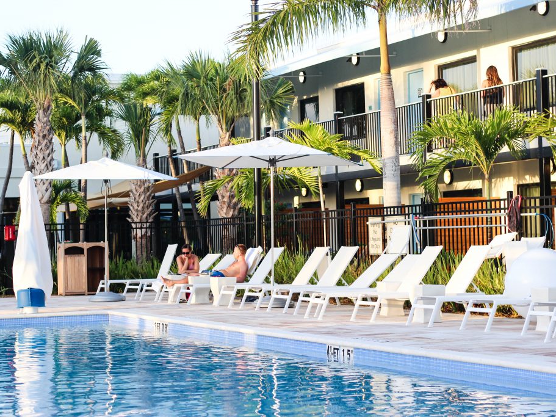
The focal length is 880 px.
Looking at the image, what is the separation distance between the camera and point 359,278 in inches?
475

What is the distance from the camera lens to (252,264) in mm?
14906

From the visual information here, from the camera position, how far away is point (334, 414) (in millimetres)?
6235

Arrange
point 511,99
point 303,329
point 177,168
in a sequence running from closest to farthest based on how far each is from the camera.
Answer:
1. point 303,329
2. point 511,99
3. point 177,168

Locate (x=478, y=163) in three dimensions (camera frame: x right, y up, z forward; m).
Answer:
(3.71, 0.84, 16.33)

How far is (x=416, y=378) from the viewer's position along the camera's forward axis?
757 centimetres

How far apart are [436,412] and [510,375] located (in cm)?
106

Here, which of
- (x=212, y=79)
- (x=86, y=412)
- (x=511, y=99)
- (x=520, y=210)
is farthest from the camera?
(x=212, y=79)

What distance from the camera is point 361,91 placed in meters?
24.8

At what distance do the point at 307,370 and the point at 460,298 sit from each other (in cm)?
249

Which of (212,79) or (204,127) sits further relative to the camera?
(204,127)

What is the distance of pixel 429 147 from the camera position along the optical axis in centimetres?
1969

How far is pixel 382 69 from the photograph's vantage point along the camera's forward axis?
14180 mm

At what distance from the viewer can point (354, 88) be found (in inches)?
987

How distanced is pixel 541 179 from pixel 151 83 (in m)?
17.5

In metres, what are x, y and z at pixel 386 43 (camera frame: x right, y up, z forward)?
(1.72, 2.62, 14.02)

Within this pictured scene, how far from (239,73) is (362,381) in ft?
27.9

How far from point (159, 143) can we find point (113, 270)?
59.0 ft

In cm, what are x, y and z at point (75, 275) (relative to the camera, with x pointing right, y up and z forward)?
(-405, -135, 1765)

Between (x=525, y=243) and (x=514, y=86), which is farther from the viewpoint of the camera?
(x=514, y=86)

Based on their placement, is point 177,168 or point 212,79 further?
point 177,168

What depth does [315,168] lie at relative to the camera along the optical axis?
23188mm

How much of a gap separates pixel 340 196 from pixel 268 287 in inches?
386
